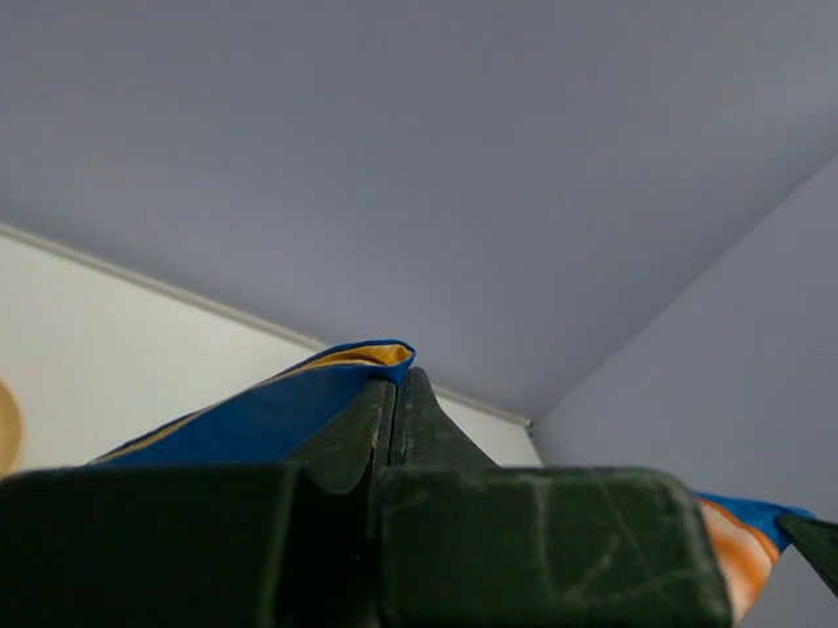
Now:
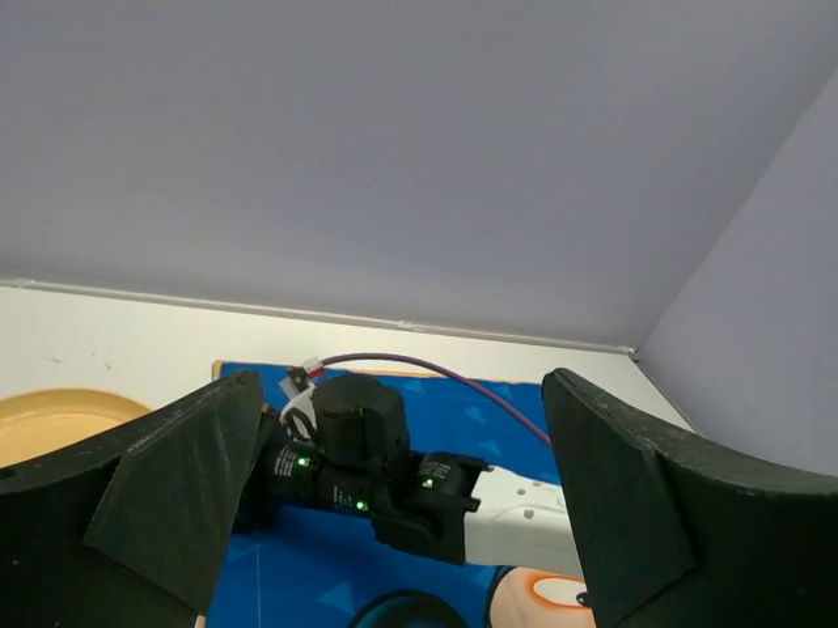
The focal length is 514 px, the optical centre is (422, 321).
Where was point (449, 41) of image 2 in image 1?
[442, 83]
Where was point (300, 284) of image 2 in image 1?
[219, 274]
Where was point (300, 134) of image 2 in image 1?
[265, 122]
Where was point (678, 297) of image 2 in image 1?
[583, 385]
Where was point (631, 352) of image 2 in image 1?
[527, 424]
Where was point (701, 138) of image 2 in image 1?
[640, 246]
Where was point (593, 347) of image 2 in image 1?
[495, 412]
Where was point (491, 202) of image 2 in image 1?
[438, 248]
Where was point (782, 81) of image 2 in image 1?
[716, 219]
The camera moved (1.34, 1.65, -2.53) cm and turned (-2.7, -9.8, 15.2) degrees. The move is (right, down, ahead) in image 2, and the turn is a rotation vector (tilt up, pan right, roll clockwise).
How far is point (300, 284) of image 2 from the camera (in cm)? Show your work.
In image 1: (219, 274)
Lens distortion: small
With the camera's turn undone = (219, 274) rotated by (2.7, 9.8, -15.2) degrees = (306, 294)
Parallax in y = 294 − 284 = 10 px
Pixels from centre = 294 − 321 = -27 px
Depth = (focal length × move down − pixels from centre × move ahead) ÷ parallax = (514 × 1.65 − (-27) × (-2.53)) ÷ 10 = (848.1 − 68.31) ÷ 10 = 779.79 ÷ 10 = 78.0 cm
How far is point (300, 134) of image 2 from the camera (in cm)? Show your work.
In image 1: (265, 122)
Lens distortion: small
With the camera's turn undone = (265, 122) rotated by (2.7, 9.8, -15.2) degrees = (307, 139)
Parallax in x = 307 − 300 = 7 px, too small to triangulate
Depth by eye ≈ 65.6 cm
